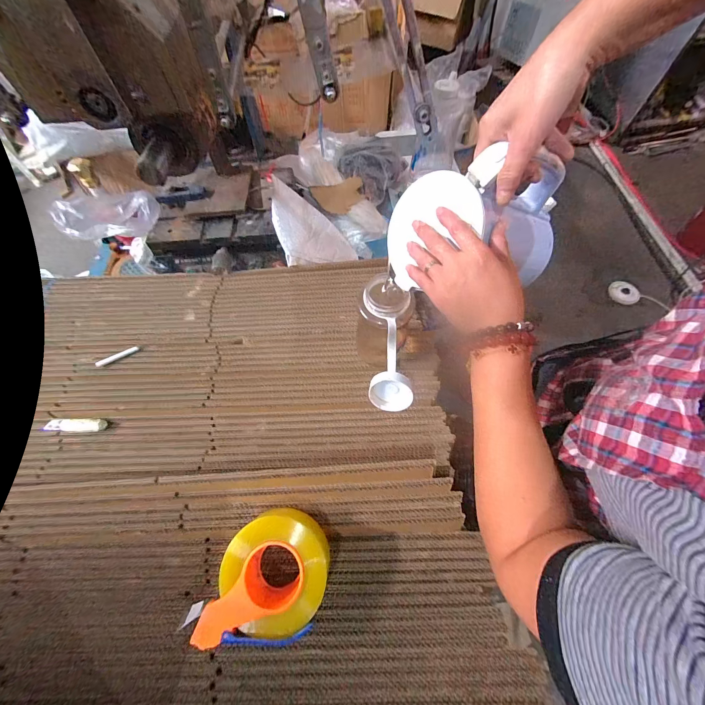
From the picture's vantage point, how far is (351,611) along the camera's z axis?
1.418ft

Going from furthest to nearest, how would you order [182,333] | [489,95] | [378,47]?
[489,95], [182,333], [378,47]

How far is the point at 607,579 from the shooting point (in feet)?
0.589

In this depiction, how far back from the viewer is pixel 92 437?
0.563 metres

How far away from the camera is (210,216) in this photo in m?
0.707

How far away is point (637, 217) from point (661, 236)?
0.587 feet

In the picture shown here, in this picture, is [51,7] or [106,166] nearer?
[51,7]

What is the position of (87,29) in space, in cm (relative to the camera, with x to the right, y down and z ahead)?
(-26.8, -32.6, 31.0)

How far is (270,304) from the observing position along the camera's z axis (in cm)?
66.2

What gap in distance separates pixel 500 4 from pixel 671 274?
176.7cm

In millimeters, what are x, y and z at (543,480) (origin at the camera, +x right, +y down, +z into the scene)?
(167, 112, 268)

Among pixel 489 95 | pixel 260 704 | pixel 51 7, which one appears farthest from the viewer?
pixel 489 95

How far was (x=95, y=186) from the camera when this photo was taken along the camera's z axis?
2.559ft

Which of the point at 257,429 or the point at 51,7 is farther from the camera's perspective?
the point at 257,429

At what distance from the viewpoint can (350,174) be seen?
940 mm

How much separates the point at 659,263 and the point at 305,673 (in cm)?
228.0

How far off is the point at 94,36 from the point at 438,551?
75.8cm

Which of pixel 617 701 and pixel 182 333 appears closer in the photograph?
pixel 617 701

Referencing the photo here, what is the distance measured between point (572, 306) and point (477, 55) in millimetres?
1605

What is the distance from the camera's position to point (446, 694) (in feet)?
1.290

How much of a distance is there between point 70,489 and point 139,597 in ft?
0.676

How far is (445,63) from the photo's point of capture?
4.577 ft

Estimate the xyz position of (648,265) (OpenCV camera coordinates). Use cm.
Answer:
(155.7, -45.9, 161.7)
